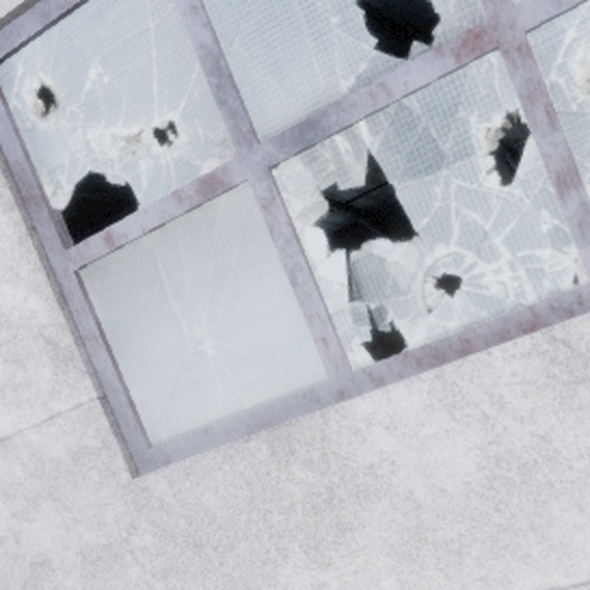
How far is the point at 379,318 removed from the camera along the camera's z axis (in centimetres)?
4250

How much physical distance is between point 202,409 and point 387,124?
9.83 metres

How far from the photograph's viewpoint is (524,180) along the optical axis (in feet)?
58.1

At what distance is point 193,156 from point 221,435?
927 cm

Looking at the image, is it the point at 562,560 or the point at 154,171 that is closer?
the point at 562,560

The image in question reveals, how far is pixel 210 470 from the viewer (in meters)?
3.08

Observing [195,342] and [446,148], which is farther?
[195,342]

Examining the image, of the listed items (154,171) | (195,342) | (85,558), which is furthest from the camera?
(195,342)

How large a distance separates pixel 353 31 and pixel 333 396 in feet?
23.4

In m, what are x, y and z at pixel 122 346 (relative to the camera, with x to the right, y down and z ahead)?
(-4.22, 1.39, 17.79)

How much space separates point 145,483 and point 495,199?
16.4m

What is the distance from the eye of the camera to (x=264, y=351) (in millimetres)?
21352

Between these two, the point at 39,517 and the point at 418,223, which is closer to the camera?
the point at 39,517

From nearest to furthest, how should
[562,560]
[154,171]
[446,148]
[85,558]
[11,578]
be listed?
1. [562,560]
2. [85,558]
3. [11,578]
4. [154,171]
5. [446,148]

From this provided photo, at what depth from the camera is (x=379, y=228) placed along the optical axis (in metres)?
19.3

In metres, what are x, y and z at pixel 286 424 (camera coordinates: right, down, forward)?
(-0.03, 0.56, 2.90)

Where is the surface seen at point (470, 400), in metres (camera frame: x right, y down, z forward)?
(0.67, 0.41, 2.56)

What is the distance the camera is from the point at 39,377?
343 centimetres

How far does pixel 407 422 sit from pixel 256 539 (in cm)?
91

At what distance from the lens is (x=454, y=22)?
33.9 ft

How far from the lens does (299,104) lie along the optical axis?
1144cm

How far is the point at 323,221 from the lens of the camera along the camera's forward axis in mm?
18672

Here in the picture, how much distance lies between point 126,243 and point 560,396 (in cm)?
198
